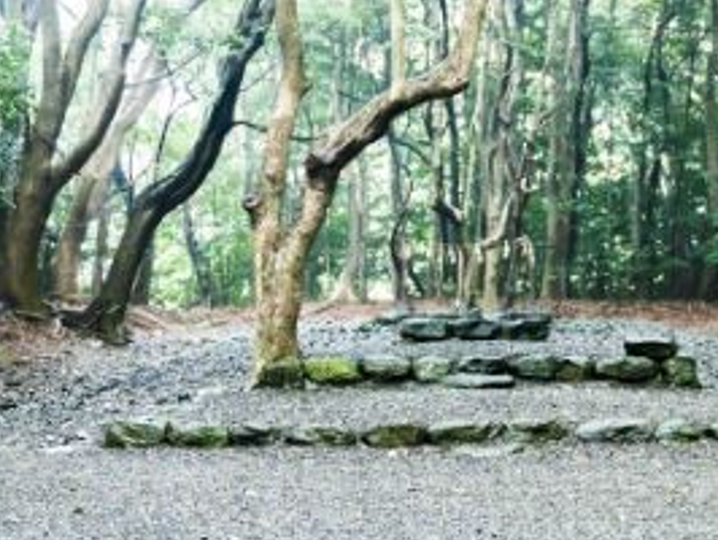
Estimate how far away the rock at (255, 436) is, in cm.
760.2
